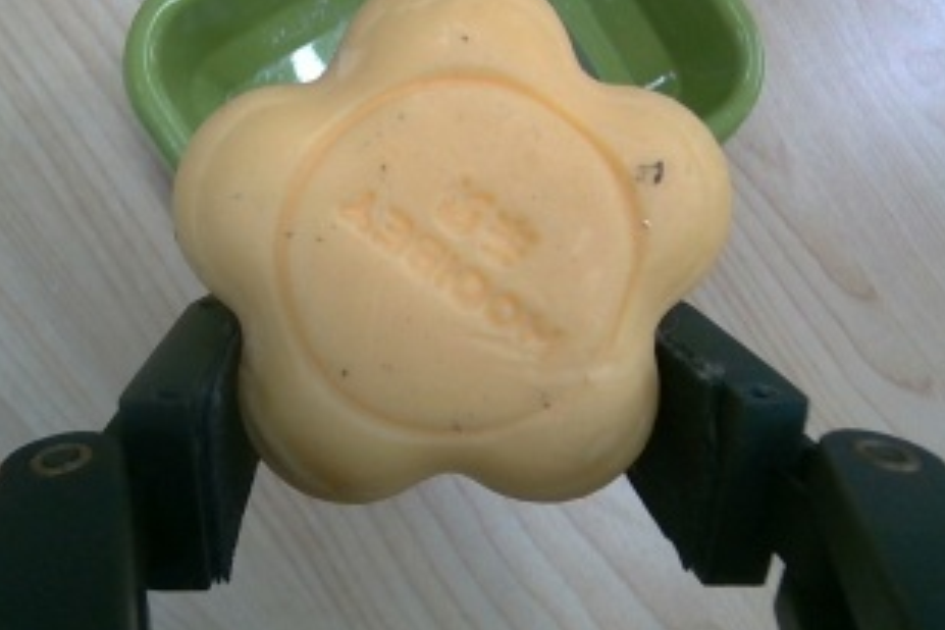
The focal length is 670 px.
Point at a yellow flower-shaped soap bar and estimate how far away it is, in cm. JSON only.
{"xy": [454, 206], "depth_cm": 6.8}
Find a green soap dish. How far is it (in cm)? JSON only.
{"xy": [237, 25], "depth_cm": 14.4}
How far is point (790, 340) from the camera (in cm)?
18.8
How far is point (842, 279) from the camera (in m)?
0.190
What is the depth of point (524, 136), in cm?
6.7
